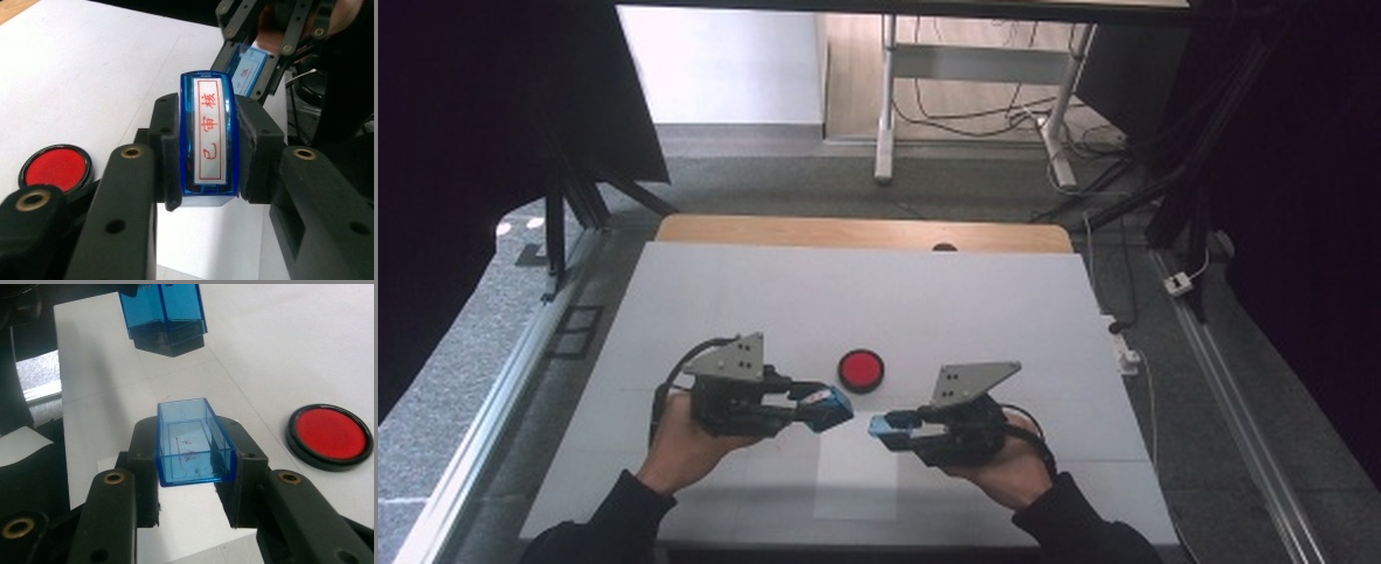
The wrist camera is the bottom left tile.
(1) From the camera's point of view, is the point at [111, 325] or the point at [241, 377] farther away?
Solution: The point at [111, 325]
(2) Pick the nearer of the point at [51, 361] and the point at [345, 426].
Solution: The point at [345, 426]
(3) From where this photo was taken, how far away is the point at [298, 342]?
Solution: Approx. 34.1 cm
